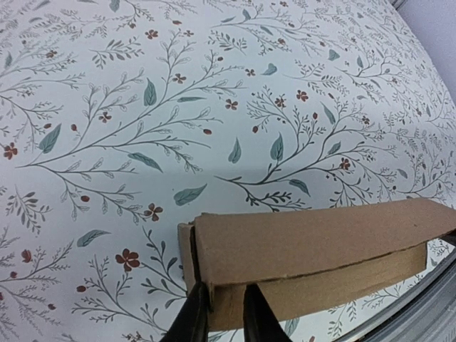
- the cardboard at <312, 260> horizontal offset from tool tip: 34 mm right
